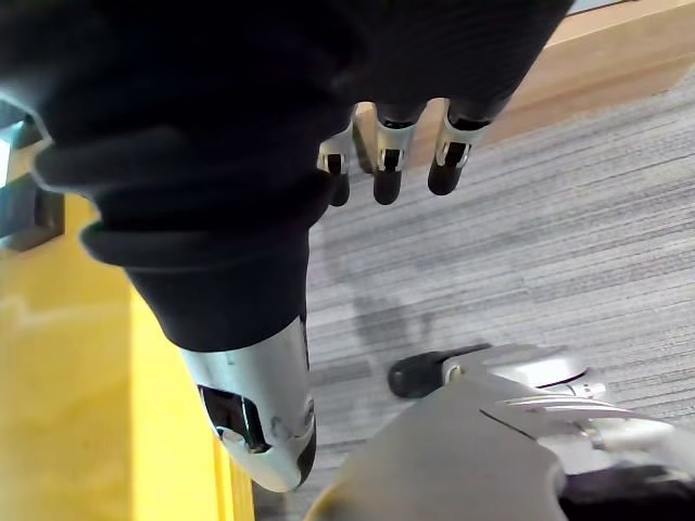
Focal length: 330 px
[INFO] the surface at [22, 224] camera depth: 0.522 m
[INFO] camera-to-surface at [636, 92] distance: 0.557 m
[INFO] camera range to the surface at [645, 39]: 0.451 m
[INFO] the surface at [563, 414] observed depth: 0.109 m
